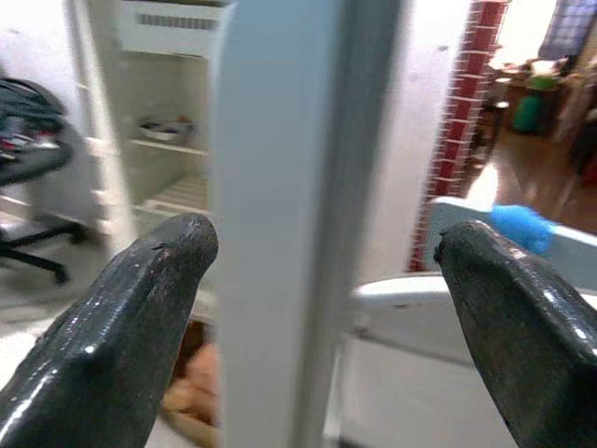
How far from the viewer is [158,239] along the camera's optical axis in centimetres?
8.0

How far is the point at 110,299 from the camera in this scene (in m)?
0.063

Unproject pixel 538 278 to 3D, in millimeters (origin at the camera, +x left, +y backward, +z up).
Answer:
(-44, -68, -11)

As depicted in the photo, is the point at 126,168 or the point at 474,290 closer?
the point at 474,290

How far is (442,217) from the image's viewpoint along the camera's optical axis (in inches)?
29.72

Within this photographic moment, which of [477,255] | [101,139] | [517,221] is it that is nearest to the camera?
[477,255]

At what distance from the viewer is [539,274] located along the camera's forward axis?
0.069 metres

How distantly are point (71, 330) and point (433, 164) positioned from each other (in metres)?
0.976

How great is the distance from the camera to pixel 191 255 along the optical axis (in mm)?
84

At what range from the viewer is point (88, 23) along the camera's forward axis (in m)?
0.753

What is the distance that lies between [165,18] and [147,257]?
2.879ft

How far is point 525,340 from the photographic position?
0.067 meters

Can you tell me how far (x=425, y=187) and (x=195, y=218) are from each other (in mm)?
953

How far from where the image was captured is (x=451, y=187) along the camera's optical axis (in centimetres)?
94.6

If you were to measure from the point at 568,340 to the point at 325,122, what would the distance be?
217 millimetres

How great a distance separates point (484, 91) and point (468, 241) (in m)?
0.917

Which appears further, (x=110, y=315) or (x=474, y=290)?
(x=474, y=290)

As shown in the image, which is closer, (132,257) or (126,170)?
(132,257)

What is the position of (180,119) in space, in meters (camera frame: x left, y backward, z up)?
(0.315, -1.015, 0.270)

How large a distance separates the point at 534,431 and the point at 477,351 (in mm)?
19

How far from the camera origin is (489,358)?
0.078 m

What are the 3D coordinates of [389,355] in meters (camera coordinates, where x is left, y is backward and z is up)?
(-0.111, -0.450, -0.162)

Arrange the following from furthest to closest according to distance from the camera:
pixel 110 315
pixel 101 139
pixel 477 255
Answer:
pixel 101 139
pixel 477 255
pixel 110 315
